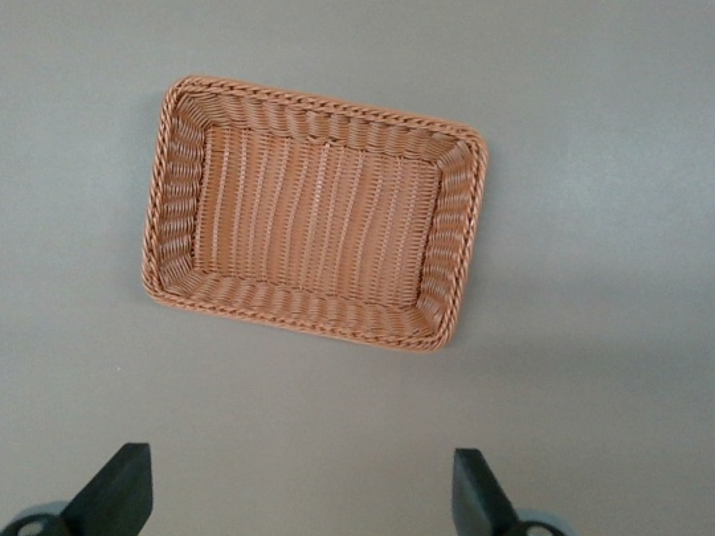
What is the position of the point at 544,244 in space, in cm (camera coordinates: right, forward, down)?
(22.0, 61.5, -2.8)

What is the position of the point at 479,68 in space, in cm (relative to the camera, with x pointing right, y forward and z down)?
(13.8, 59.4, -22.7)

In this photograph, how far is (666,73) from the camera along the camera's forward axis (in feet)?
1.970

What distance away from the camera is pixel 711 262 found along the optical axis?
24.52 inches

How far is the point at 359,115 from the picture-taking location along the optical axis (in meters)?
0.538

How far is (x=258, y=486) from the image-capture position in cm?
63.3

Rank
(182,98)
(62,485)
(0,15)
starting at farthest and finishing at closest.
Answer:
(62,485)
(0,15)
(182,98)

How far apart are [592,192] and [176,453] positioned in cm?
59.4

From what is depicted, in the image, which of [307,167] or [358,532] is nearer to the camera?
[307,167]

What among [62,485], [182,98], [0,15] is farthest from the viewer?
[62,485]

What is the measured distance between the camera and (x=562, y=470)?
64.1 centimetres

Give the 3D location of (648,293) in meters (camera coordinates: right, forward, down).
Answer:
(0.346, 0.624, 0.030)

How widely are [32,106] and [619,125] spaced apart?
26.75 inches

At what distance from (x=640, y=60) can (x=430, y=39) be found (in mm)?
239

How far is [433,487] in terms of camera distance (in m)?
0.639

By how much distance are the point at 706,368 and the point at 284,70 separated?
0.617 meters

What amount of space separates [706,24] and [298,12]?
1.501 feet

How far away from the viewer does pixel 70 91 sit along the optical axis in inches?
22.92

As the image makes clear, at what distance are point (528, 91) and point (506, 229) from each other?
158 mm

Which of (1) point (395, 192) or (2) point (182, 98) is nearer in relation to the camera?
(2) point (182, 98)

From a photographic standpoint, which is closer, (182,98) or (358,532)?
(182,98)

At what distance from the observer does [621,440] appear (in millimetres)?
640

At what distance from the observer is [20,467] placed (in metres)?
0.622
